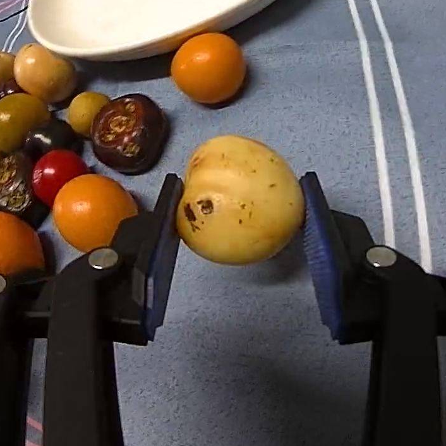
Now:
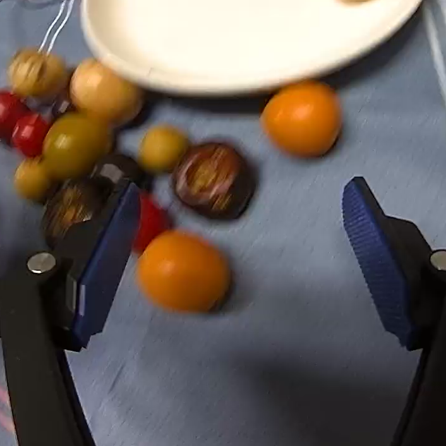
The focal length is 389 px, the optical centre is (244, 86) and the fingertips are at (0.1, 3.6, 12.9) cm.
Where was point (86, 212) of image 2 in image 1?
[18, 176]
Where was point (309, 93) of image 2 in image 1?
[210, 41]
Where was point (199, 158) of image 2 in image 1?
[113, 113]
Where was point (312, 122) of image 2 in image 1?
[213, 65]
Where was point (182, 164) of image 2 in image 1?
[98, 120]
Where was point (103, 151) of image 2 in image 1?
[39, 124]
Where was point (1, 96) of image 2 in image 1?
out of view
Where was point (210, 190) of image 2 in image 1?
[122, 138]
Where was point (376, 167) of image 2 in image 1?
[283, 102]
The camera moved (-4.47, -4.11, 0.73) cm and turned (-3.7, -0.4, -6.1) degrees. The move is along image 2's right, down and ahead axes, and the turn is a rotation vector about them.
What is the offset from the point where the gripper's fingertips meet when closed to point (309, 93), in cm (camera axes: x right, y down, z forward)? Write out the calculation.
In image 1: (210, 41)
Lens distortion: small
Corrected for the turn = (210, 41) rotated by (3.7, 0.4, 6.1) degrees = (219, 12)
Parallax in x = 219 − 309 = -90 px
Pixels from centre = 219 − 244 = -25 px
Depth = (focal length × move right − pixels from centre × move ahead) / parallax = (389 × (-4.47) − (-25) × 0.73) / (-90) = (-1738.83 − (-18.25)) / (-90) = -1720.58 / (-90) = 19.1 cm
Right of the camera = (x − centre x) × depth / focal length = (309 − 244) × 19.1 / 389 = 3.2 cm
Down from the camera = (y − centre y) × depth / focal length = (93 − 86) × 19.1 / 389 = 0.3 cm
From the fingertips = (right, down, depth) − fingertips = (3.2, 0.3, 19.1) − (0.1, 3.6, 12.9) = (3.1, -3.3, 6.2) cm
Would closing now pinch that exact spot? no
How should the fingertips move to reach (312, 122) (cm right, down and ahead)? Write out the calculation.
In image 1: (213, 65)
Lens distortion: small
Corrected for the turn = (213, 65) rotated by (3.7, 0.4, 6.1) degrees = (219, 37)
Parallax in x = 219 − 312 = -93 px
Pixels from centre = 219 − 244 = -25 px
Depth = (focal length × move right − pixels from centre × move ahead) / parallax = (389 × (-4.47) − (-25) × 0.73) / (-93) = (-1738.83 − (-18.25)) / (-93) = -1720.58 / (-93) = 18.5 cm
Right of the camera = (x − centre x) × depth / focal length = (312 − 244) × 18.5 / 389 = 3.2 cm
Down from the camera = (y − centre y) × depth / focal length = (122 − 86) × 18.5 / 389 = 1.7 cm
From the fingertips = (right, down, depth) − fingertips = (3.2, 1.7, 18.5) − (0.1, 3.6, 12.9) = (3.1, -1.9, 5.6) cm
Would closing now pinch that exact spot? no
